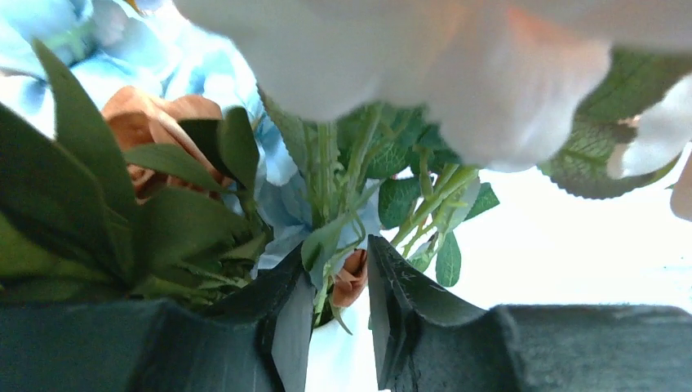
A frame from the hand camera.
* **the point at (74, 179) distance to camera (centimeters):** 9.1
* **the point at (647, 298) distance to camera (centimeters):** 51.7
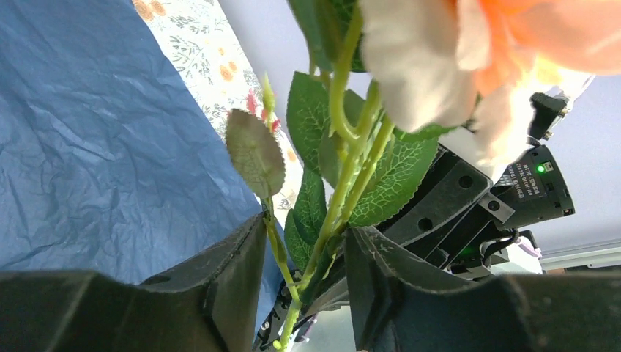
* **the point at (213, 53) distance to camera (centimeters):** 62.9
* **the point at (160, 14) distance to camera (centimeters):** 53.6
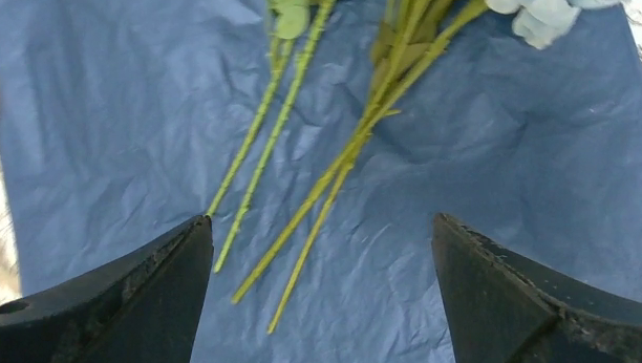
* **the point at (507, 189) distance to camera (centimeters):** 26.9
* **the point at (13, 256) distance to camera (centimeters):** 50.6
